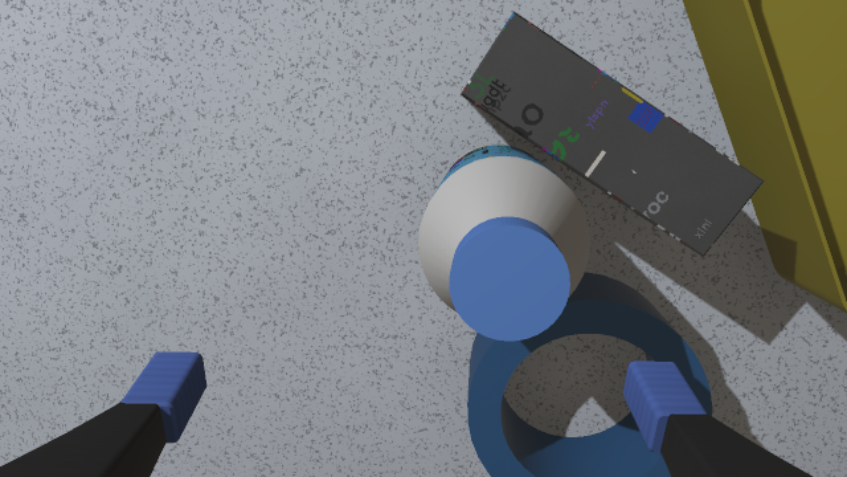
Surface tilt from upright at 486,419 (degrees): 90 degrees
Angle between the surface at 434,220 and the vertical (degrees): 26 degrees
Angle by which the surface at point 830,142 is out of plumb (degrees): 90 degrees
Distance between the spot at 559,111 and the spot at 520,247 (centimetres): 8.8 centimetres
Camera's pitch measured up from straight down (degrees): 13 degrees
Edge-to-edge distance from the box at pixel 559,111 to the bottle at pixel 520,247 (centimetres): 0.5 centimetres
